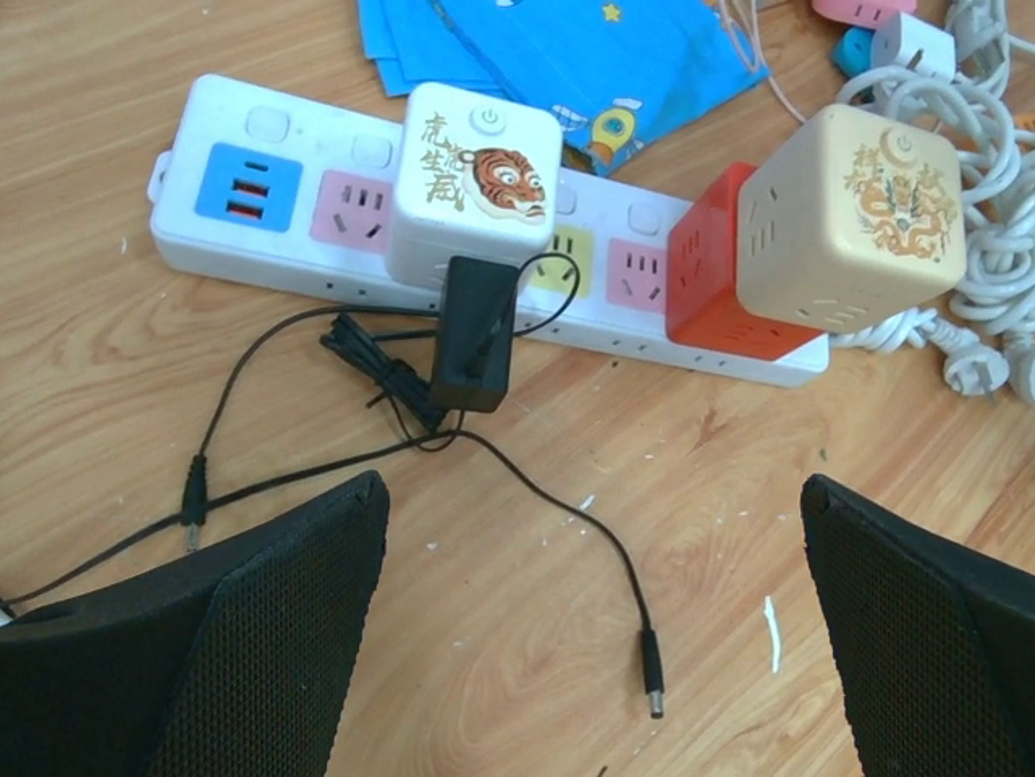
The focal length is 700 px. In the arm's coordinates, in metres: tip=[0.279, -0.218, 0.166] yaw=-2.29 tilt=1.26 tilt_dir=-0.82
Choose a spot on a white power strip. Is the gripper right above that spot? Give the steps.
White power strip: at (269, 190)
Going straight down, the gripper lands at: (477, 569)
Error right in the picture: about -0.101 m
Error up in the picture: about 0.136 m
Picture right, in the arm's axes = (cos(yaw), sin(yaw)) = (cos(-2.29), sin(-2.29)) = (-0.659, -0.752)
Picture up, in the arm's axes = (-sin(yaw), cos(yaw)) = (0.752, -0.659)
Move = error right * picture right + error up * picture up = -0.101 * (-0.659, -0.752) + 0.136 * (0.752, -0.659) = (0.169, -0.014) m
Goal = tip + move = (0.279, -0.218) + (0.169, -0.014) = (0.448, -0.232) m
Length of the move = sqrt(0.169^2 + (-0.014)^2) = 0.170 m
Lined up (within 0.02 m)? 0.170 >= 0.02, so no
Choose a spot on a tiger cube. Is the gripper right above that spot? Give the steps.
Tiger cube: at (473, 203)
Going straight down, the gripper lands at: (477, 569)
Error right in the picture: about -0.025 m
Error up in the picture: about 0.109 m
Picture right, in the arm's axes = (cos(yaw), sin(yaw)) = (cos(-2.29), sin(-2.29)) = (-0.659, -0.752)
Picture up, in the arm's axes = (-sin(yaw), cos(yaw)) = (0.752, -0.659)
Move = error right * picture right + error up * picture up = -0.025 * (-0.659, -0.752) + 0.109 * (0.752, -0.659) = (0.098, -0.053) m
Goal = tip + move = (0.279, -0.218) + (0.098, -0.053) = (0.377, -0.271) m
Length of the move = sqrt(0.098^2 + (-0.053)^2) = 0.111 m
Lined up (within 0.02 m)? 0.111 >= 0.02, so no
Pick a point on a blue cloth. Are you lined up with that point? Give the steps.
Blue cloth: at (629, 65)
Going straight down, the gripper lands at: (477, 569)
Error right in the picture: about 0.054 m
Error up in the picture: about 0.263 m
Picture right, in the arm's axes = (cos(yaw), sin(yaw)) = (cos(-2.29), sin(-2.29)) = (-0.659, -0.752)
Picture up, in the arm's axes = (-sin(yaw), cos(yaw)) = (0.752, -0.659)
Move = error right * picture right + error up * picture up = 0.054 * (-0.659, -0.752) + 0.263 * (0.752, -0.659) = (0.162, -0.214) m
Goal = tip + move = (0.279, -0.218) + (0.162, -0.214) = (0.441, -0.432) m
Length of the move = sqrt(0.162^2 + (-0.214)^2) = 0.268 m
Lined up (within 0.02 m)? 0.268 >= 0.02, so no
